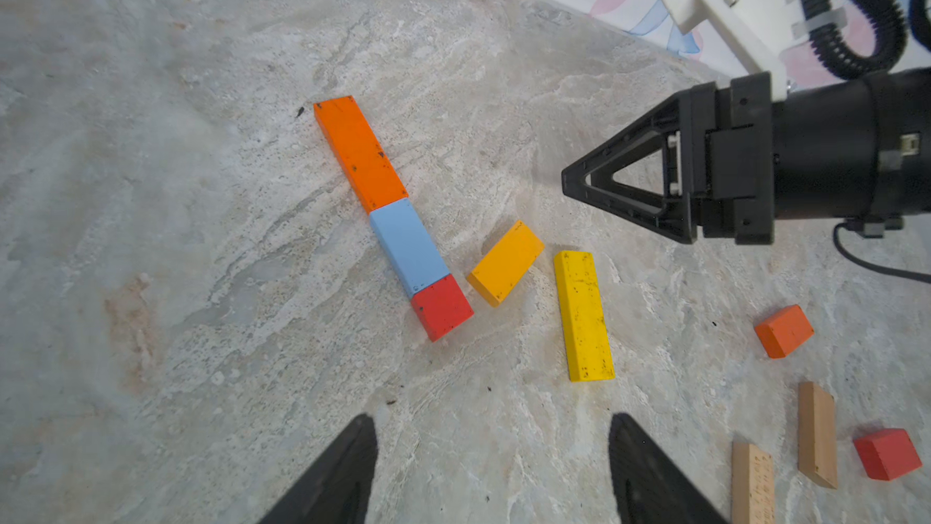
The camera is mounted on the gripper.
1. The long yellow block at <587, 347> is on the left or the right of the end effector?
Right.
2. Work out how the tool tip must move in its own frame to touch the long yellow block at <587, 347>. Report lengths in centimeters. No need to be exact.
Right: 7 centimetres, down: 10 centimetres, forward: 13 centimetres.
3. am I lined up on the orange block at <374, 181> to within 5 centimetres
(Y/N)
N.
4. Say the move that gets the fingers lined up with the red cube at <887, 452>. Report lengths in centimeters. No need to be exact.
Right: 36 centimetres, down: 23 centimetres.
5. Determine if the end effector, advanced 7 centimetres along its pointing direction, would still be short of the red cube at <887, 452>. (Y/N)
Y.
